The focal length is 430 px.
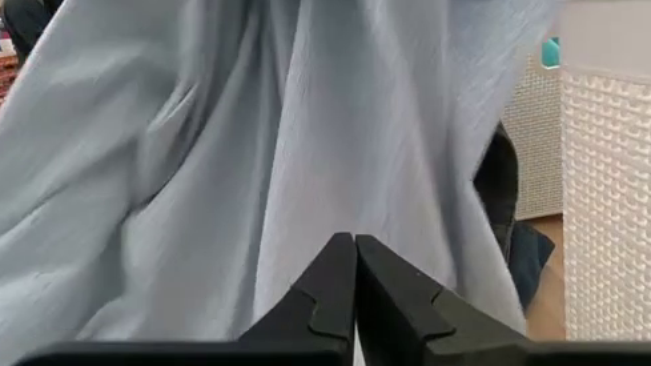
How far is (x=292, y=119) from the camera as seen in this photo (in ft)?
0.510

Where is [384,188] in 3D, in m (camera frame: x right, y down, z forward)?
(0.020, 0.002, 0.153)

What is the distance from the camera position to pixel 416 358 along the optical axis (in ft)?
0.201

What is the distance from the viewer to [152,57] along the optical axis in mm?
179

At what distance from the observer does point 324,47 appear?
0.156 meters

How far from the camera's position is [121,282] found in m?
0.180

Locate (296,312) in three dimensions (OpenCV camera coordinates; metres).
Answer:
(-0.005, 0.020, 0.066)

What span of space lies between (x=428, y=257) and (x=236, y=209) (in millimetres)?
81

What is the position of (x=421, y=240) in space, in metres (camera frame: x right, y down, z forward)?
(0.033, 0.020, 0.152)

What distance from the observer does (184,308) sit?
17.6 cm

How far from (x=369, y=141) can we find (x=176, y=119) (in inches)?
3.12

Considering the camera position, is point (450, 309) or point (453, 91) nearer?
point (450, 309)

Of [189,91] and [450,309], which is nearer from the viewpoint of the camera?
[450,309]

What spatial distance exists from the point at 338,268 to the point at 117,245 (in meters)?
0.132

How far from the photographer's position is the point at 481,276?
0.158 m

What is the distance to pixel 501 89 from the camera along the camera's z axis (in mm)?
162

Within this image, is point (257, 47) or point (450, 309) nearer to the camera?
point (450, 309)

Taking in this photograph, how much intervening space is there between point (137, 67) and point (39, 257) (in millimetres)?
87

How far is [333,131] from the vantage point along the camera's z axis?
0.157 m

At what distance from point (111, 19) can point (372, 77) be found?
109 mm
